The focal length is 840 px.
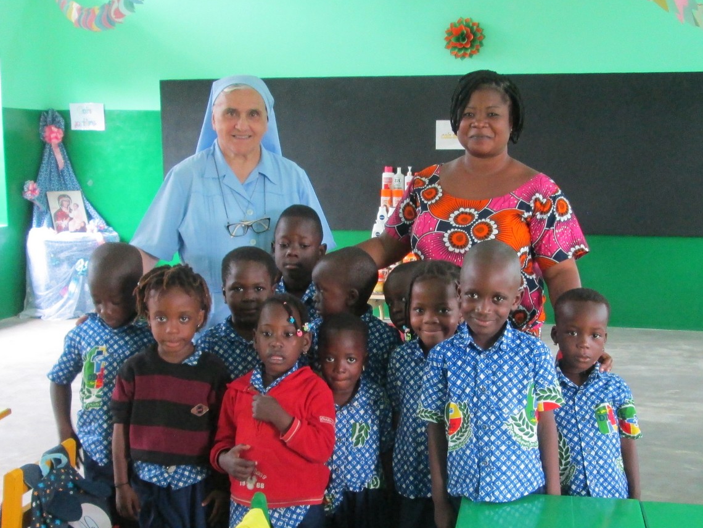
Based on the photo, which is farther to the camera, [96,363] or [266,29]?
[266,29]

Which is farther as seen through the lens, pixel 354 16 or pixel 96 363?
pixel 354 16

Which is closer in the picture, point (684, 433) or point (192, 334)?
point (192, 334)

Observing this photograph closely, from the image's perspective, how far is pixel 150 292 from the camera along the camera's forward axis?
6.99 feet

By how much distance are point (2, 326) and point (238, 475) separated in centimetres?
602

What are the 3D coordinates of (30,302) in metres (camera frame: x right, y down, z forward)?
(-2.96, 0.36, 7.82)

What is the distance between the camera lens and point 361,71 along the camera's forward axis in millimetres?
7555

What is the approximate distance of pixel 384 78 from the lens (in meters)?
7.48

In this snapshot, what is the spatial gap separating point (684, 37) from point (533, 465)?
602 centimetres

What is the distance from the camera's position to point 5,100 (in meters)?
7.54

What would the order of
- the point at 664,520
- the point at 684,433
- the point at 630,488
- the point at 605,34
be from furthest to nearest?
the point at 605,34, the point at 684,433, the point at 630,488, the point at 664,520

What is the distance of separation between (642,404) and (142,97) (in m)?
5.34

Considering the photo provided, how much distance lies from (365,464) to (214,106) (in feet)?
4.18

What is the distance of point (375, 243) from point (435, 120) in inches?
198

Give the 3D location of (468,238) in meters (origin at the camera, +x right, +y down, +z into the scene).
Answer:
(0.33, -0.07, 2.38)

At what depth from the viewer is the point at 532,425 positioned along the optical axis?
1.87 meters

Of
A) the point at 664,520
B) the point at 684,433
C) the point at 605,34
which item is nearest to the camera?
the point at 664,520

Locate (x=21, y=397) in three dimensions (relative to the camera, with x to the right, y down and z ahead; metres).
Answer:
(-1.99, 0.81, 5.08)

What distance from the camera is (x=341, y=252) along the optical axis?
226cm

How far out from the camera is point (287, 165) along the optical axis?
2822 mm

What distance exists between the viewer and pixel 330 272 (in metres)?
2.22

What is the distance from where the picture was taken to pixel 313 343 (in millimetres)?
2279

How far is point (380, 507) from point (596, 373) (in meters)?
0.68
